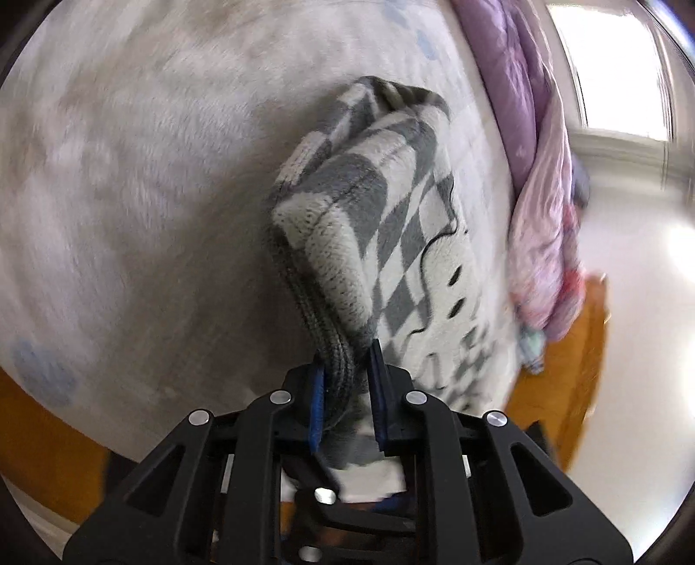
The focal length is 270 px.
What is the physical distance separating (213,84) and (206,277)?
0.440 ft

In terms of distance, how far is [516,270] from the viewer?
0.706 m

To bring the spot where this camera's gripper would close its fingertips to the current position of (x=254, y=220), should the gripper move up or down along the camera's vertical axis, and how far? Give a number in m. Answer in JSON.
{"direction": "up", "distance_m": 0.076}

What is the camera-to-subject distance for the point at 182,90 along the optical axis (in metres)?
0.113

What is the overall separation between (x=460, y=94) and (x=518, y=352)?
133.0 cm

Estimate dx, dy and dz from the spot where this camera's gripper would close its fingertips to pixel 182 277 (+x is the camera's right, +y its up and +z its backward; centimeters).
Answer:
(-10.4, 3.7, -1.4)

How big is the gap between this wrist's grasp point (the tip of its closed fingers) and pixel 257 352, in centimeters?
9.7

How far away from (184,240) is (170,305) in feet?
0.139

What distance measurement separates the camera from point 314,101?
0.179 metres

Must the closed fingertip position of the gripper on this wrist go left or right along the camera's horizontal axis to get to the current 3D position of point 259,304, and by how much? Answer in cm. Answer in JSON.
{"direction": "left", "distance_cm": 6.4}

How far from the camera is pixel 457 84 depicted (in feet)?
1.137

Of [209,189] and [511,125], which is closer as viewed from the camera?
[209,189]

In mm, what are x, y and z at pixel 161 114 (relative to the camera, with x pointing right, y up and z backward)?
(-116, 104, -110)

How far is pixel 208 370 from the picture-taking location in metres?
0.166

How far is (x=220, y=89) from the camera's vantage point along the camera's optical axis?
0.129 meters

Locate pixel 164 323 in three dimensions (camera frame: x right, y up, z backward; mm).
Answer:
(-117, -27, -139)

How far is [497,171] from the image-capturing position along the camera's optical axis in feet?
1.740

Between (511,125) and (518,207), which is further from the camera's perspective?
(518,207)

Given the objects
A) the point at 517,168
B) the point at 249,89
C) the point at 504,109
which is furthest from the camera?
the point at 517,168

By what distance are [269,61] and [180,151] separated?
0.100m

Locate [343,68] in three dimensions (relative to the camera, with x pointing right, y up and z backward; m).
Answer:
(-0.004, 0.198, -0.188)

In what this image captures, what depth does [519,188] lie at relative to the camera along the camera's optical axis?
0.642 metres

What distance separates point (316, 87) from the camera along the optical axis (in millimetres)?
178

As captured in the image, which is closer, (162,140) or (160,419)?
(162,140)

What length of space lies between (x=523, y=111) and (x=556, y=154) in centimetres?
20.6

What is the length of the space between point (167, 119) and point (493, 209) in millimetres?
618

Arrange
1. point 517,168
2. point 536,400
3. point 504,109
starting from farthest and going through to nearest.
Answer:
point 536,400, point 517,168, point 504,109
